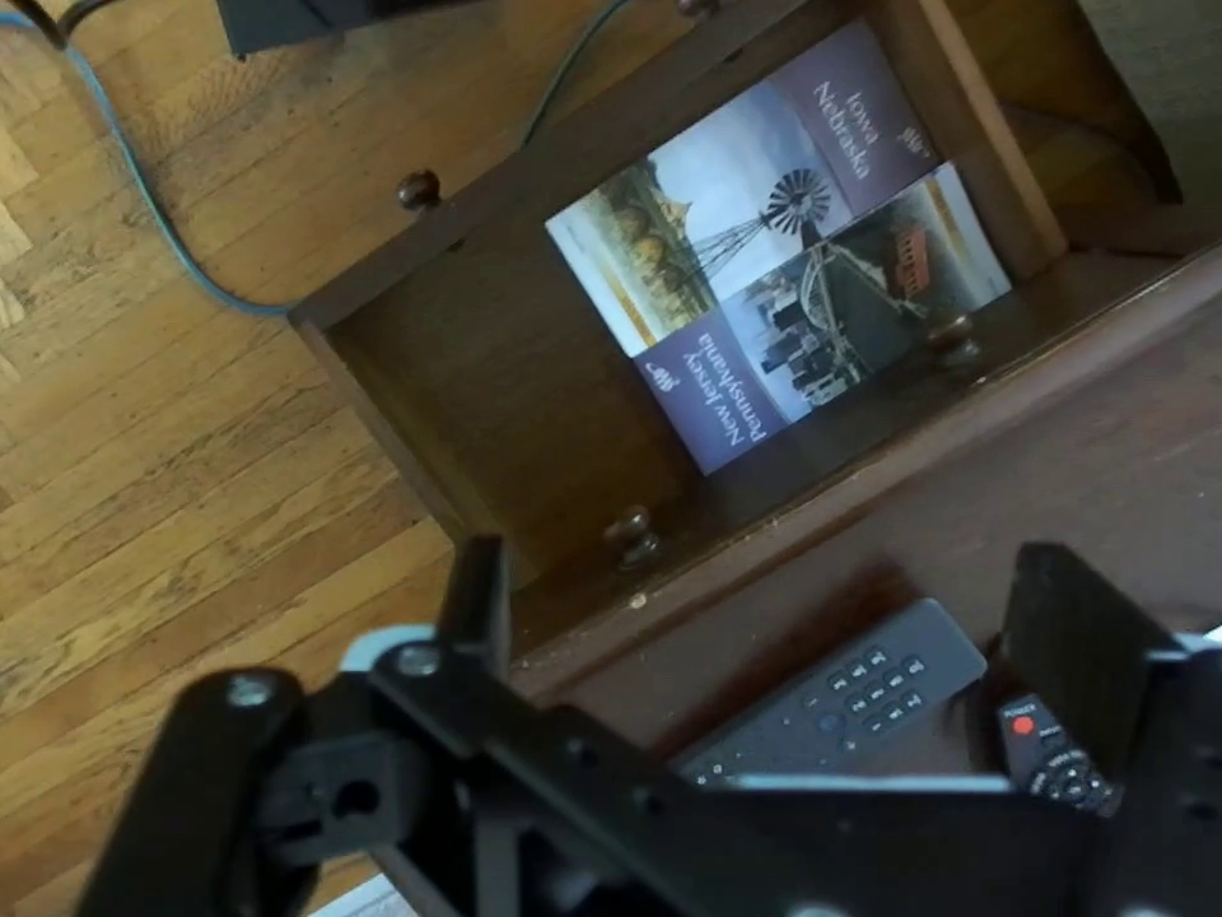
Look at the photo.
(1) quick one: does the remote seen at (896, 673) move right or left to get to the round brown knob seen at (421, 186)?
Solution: left
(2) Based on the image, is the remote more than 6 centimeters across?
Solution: no
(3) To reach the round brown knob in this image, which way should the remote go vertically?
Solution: up
